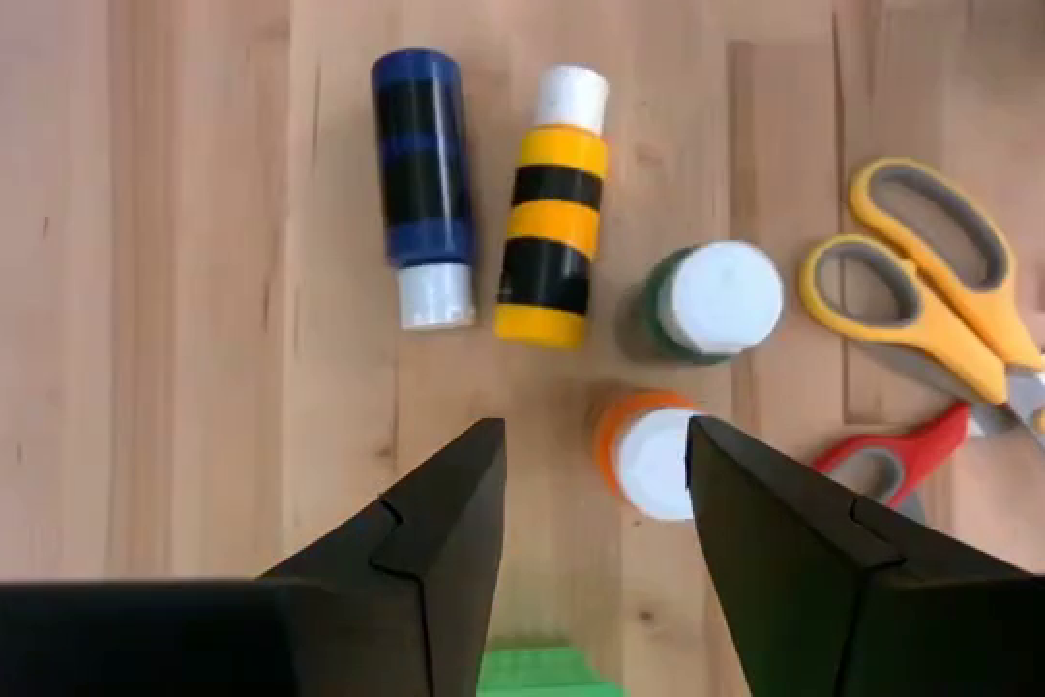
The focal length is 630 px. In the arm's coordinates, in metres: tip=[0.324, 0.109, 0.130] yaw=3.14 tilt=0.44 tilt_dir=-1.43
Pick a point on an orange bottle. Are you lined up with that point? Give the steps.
Orange bottle: pixel (655, 455)
Spot straight below the gripper: (602, 434)
Offset right in the picture ≈ 0.012 m
Offset up in the picture ≈ -0.005 m
Picture right, in the arm's axes = (cos(yaw), sin(yaw)) = (cos(3.14), sin(3.14)) = (-1.000, 0.002)
Picture up, in the arm's axes = (-sin(yaw), cos(yaw)) = (-0.002, -1.000)
Move = offset right · picture right + offset up · picture up = 0.012 · (-1.000, 0.002) + (-0.005) · (-0.002, -1.000) = (-0.012, 0.005) m
Goal = tip + move = (0.324, 0.109) + (-0.012, 0.005) = (0.312, 0.114) m
Length of the move = √((-0.012)² + 0.005²) = 0.013 m
Lined up (within 0.02 m)? 0.013 < 0.02, so yes
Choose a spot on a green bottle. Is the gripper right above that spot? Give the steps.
Green bottle: pixel (709, 301)
Spot straight below the gripper: (602, 434)
Offset right in the picture ≈ 0.025 m
Offset up in the picture ≈ 0.032 m
Picture right, in the arm's axes = (cos(yaw), sin(yaw)) = (cos(3.14), sin(3.14)) = (-1.000, 0.002)
Picture up, in the arm's axes = (-sin(yaw), cos(yaw)) = (-0.002, -1.000)
Move = offset right · picture right + offset up · picture up = 0.025 · (-1.000, 0.002) + 0.032 · (-0.002, -1.000) = (-0.025, -0.032) m
Goal = tip + move = (0.324, 0.109) + (-0.025, -0.032) = (0.299, 0.077) m
Length of the move = √((-0.025)² + (-0.032)²) = 0.041 m
Lined up (within 0.02 m)? 0.041 ≥ 0.02, so no
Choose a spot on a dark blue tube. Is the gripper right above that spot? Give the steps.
Dark blue tube: pixel (424, 184)
Spot straight below the gripper: (602, 434)
Offset right in the picture ≈ -0.061 m
Offset up in the picture ≈ 0.083 m
Picture right, in the arm's axes = (cos(yaw), sin(yaw)) = (cos(3.14), sin(3.14)) = (-1.000, 0.002)
Picture up, in the arm's axes = (-sin(yaw), cos(yaw)) = (-0.002, -1.000)
Move = offset right · picture right + offset up · picture up = -0.061 · (-1.000, 0.002) + 0.083 · (-0.002, -1.000) = (0.061, -0.083) m
Goal = tip + move = (0.324, 0.109) + (0.061, -0.083) = (0.385, 0.026) m
Length of the move = √(0.061² + (-0.083)²) = 0.103 m
Lined up (within 0.02 m)? 0.103 ≥ 0.02, so no
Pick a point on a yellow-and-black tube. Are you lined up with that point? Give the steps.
Yellow-and-black tube: pixel (554, 208)
Spot straight below the gripper: (602, 434)
Offset right in the picture ≈ -0.015 m
Offset up in the picture ≈ 0.074 m
Picture right, in the arm's axes = (cos(yaw), sin(yaw)) = (cos(3.14), sin(3.14)) = (-1.000, 0.002)
Picture up, in the arm's axes = (-sin(yaw), cos(yaw)) = (-0.002, -1.000)
Move = offset right · picture right + offset up · picture up = -0.015 · (-1.000, 0.002) + 0.074 · (-0.002, -1.000) = (0.015, -0.074) m
Goal = tip + move = (0.324, 0.109) + (0.015, -0.074) = (0.339, 0.035) m
Length of the move = √(0.015² + (-0.074)²) = 0.076 m
Lined up (within 0.02 m)? 0.076 ≥ 0.02, so no
